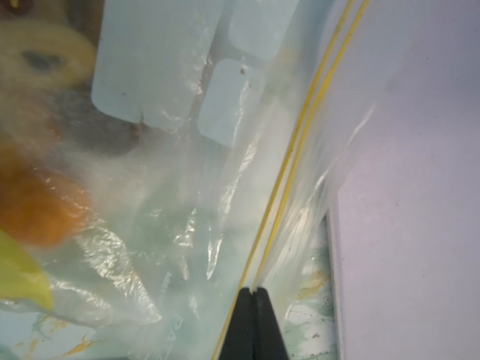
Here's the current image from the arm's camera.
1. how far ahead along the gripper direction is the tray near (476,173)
~5.8 cm.
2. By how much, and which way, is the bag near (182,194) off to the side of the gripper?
3.0 cm left.
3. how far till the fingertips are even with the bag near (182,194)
~4.4 cm.
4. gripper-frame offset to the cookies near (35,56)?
7.9 cm left, 7.1 cm up and 4.3 cm forward.
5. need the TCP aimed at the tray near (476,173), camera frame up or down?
Up.
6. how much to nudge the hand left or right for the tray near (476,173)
11.9 cm right.
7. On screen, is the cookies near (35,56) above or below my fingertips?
Above.
